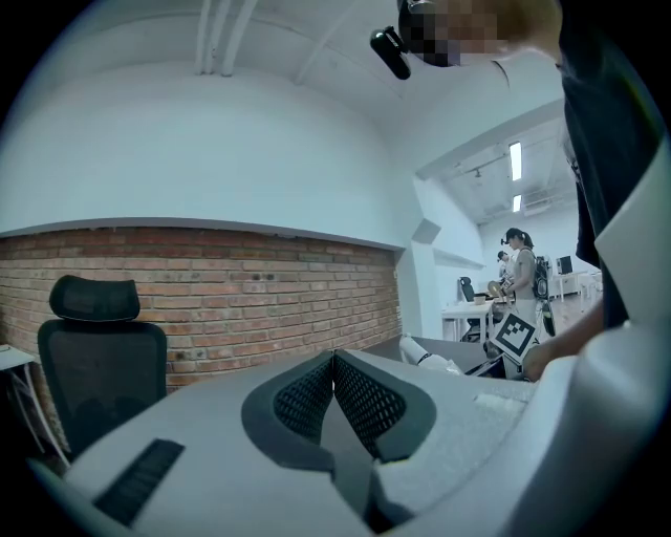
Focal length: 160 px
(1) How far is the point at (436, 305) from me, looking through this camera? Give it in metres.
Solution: Its depth is about 1.378 metres.
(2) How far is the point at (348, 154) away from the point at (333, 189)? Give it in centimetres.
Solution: My estimate is 47.4 centimetres.
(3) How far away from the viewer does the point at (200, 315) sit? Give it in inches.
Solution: About 23.4 inches from the camera.
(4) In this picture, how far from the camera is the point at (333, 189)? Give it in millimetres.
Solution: I'd say 983 millimetres.
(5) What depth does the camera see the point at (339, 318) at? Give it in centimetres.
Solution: About 99.4 centimetres.
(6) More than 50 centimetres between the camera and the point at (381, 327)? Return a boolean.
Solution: True
